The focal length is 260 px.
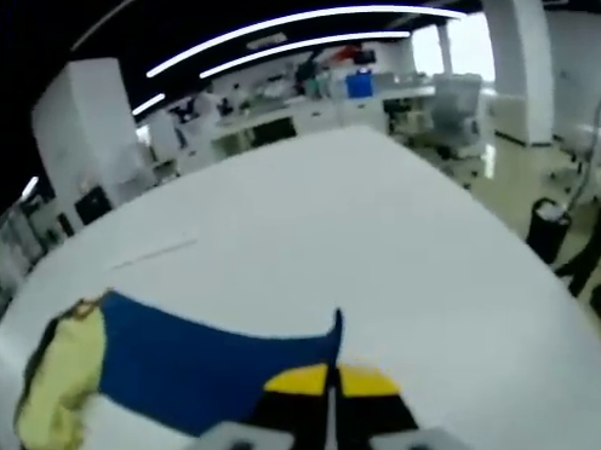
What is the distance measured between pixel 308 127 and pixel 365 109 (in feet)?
1.762

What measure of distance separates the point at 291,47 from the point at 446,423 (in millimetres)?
7014

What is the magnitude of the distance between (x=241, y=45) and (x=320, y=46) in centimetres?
198.1

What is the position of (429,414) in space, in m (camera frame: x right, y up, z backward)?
(0.082, -0.124, -0.117)

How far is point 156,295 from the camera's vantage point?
1.057 ft

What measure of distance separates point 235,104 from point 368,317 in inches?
241.69

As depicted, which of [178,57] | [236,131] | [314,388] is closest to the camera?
[314,388]

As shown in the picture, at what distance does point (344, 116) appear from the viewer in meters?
2.110

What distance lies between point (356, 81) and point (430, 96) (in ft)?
2.479

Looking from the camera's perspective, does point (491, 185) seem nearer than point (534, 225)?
No

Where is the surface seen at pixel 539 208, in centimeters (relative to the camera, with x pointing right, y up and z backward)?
(140.8, 14.1, -101.5)

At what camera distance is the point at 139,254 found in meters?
0.461

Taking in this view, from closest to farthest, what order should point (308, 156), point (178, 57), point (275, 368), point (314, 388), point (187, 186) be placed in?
point (314, 388) → point (275, 368) → point (308, 156) → point (187, 186) → point (178, 57)

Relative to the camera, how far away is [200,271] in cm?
34.2

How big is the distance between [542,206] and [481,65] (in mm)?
3814

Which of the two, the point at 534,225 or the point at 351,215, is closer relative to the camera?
the point at 351,215

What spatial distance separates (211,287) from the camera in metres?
0.304

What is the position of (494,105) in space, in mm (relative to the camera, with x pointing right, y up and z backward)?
(2512, 1693, -2389)

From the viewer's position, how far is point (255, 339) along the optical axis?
0.712ft

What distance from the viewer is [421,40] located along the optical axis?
440.3 cm

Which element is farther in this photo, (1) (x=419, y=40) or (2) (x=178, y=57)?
(1) (x=419, y=40)

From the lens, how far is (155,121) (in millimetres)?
2070

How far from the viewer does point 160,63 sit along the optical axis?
3721 mm
